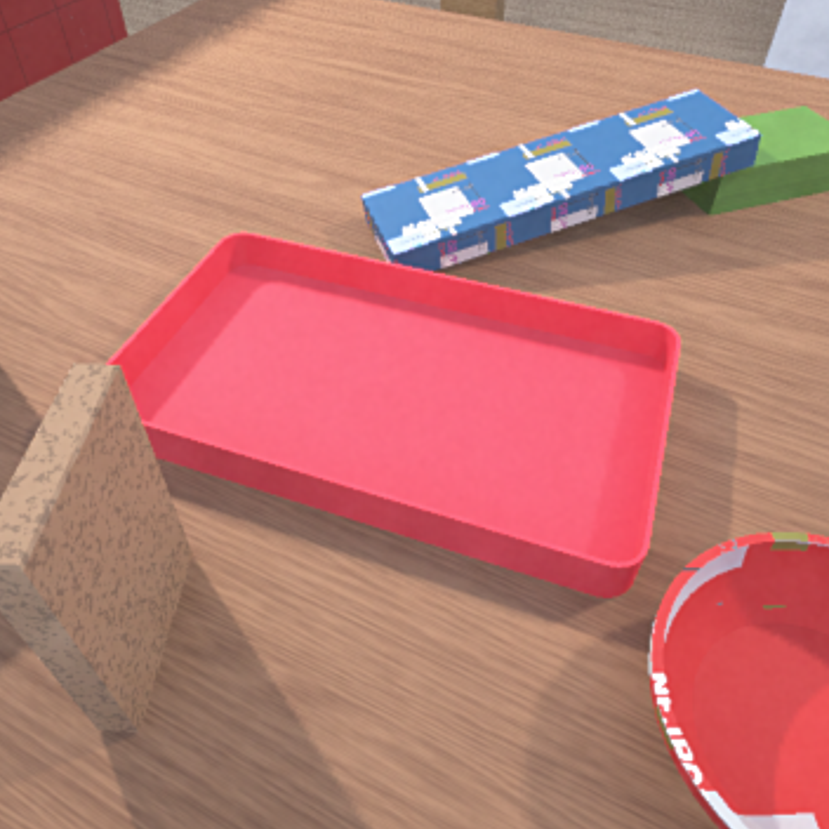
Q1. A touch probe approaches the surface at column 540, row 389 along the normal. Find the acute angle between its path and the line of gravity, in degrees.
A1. 0°

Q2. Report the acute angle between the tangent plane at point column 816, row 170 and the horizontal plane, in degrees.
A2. 90°

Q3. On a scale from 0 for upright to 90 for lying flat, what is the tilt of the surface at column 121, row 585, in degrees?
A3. 0°

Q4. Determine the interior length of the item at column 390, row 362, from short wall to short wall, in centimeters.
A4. 19.3 cm

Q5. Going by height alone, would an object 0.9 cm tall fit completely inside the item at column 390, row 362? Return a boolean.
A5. true

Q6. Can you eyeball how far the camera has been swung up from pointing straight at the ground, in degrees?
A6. 42°

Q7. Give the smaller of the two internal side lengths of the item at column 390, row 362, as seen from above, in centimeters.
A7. 11.1 cm

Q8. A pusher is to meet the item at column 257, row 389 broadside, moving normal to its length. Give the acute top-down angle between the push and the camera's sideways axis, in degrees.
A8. 71°

